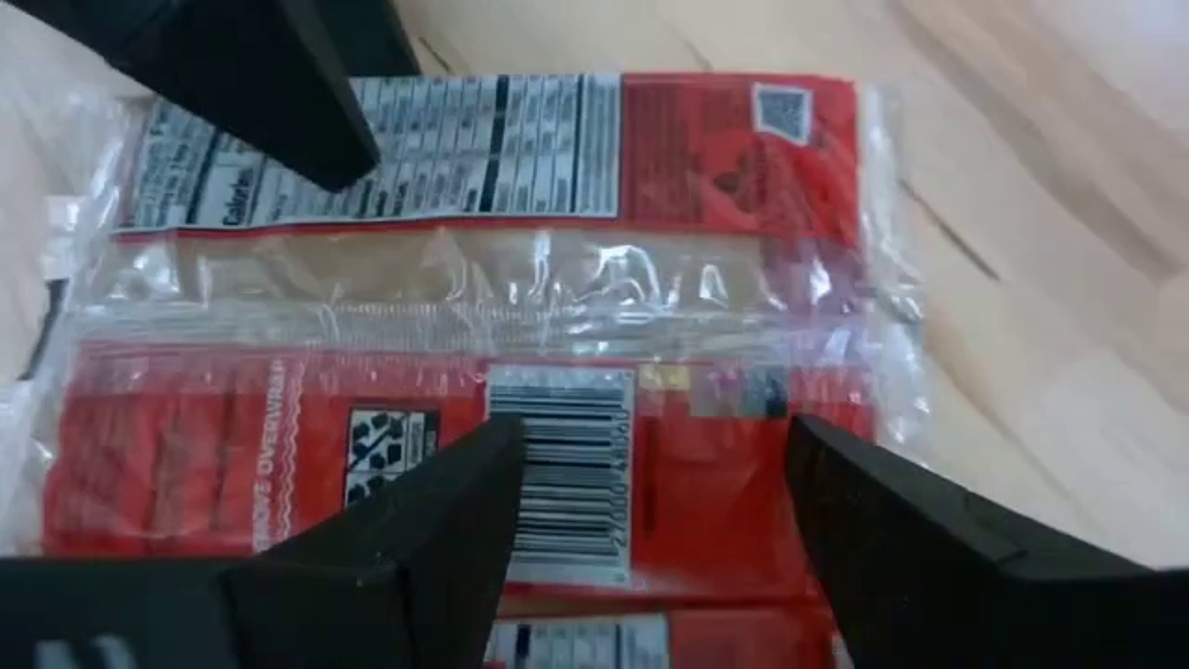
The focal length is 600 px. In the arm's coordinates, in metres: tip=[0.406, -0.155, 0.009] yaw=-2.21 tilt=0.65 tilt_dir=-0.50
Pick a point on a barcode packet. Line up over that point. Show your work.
Barcode packet: pixel (632, 541)
Going straight down, the gripper lands at: (655, 439)
Gap right in the picture: about -0.005 m
Gap up in the picture: about -0.017 m
Picture right, in the arm's axes = (cos(yaw), sin(yaw)) = (cos(-2.21), sin(-2.21)) = (-0.597, -0.803)
Picture up, in the arm's axes = (-sin(yaw), cos(yaw)) = (0.803, -0.597)
Move = gap right * picture right + gap up * picture up = -0.005 * (-0.597, -0.803) + (-0.017) * (0.803, -0.597) = (-0.011, 0.014) m
Target = tip + move = (0.406, -0.155) + (-0.011, 0.014) = (0.395, -0.141) m
Length of the move = sqrt((-0.011)^2 + 0.014^2) = 0.018 m
Lined up to begin with (within 0.02 m)? 0.018 < 0.02, so yes
